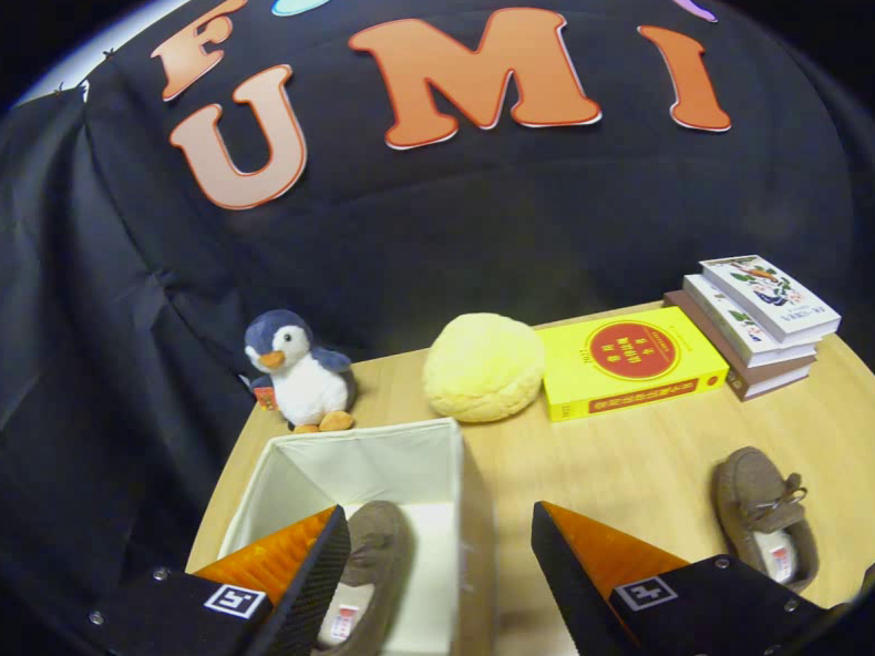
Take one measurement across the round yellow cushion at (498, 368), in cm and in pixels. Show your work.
Physical size ≈ 15.8 cm
Opposite edges: (422, 368), (546, 368)
Size in pixels = 546 − 422 = 124 px
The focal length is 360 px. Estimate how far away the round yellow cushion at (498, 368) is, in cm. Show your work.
Depth = focal length × physical size / size in pixels = 360 × 15.8 / 124 = 45.9 cm
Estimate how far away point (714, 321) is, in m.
0.455
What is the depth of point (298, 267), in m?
0.680
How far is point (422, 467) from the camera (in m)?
0.332
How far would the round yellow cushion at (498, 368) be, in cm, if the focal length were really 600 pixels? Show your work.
Depth = focal length × physical size / size in pixels = 600 × 15.8 / 124 = 76.5 cm
